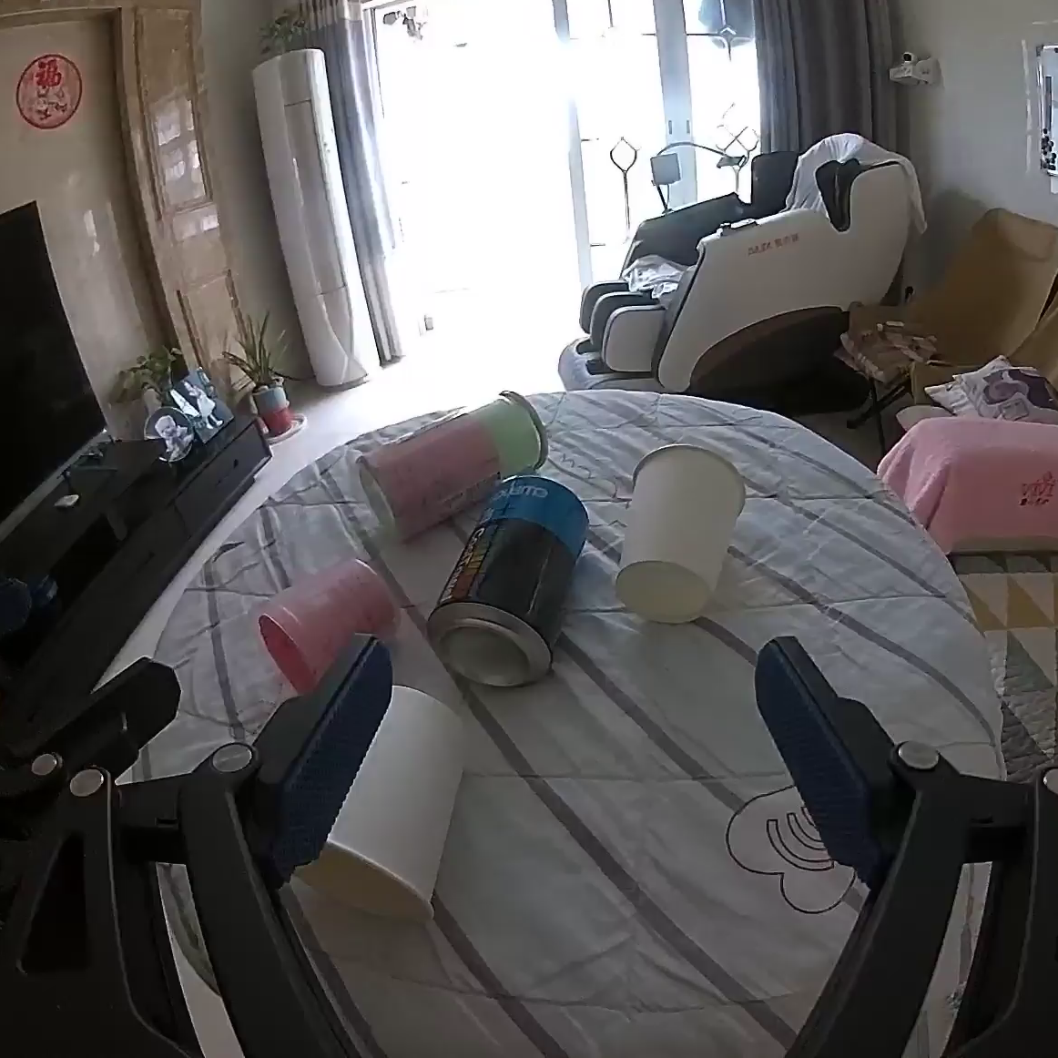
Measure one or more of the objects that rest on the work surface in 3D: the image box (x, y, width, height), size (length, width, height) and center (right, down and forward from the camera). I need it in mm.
1. black and blue can: [427, 475, 161, 212], [106, 57, 57], [-3, 31, 302] mm

